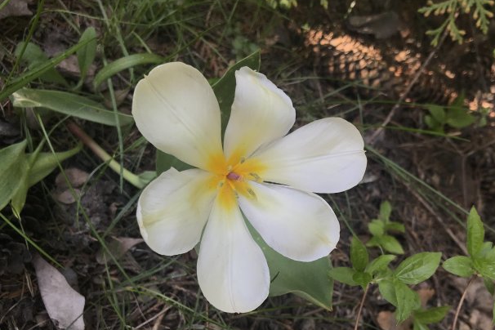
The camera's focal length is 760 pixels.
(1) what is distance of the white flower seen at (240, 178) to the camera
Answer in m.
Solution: Roughly 0.36 m.
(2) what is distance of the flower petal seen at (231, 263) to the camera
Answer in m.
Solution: Roughly 0.35 m.
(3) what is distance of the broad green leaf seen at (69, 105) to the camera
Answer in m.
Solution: Roughly 0.38 m.
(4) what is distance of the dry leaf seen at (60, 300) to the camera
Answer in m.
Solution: Roughly 0.39 m.
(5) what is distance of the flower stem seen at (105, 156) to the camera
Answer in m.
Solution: Roughly 0.40 m.
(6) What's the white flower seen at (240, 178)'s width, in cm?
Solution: Roughly 11 cm.
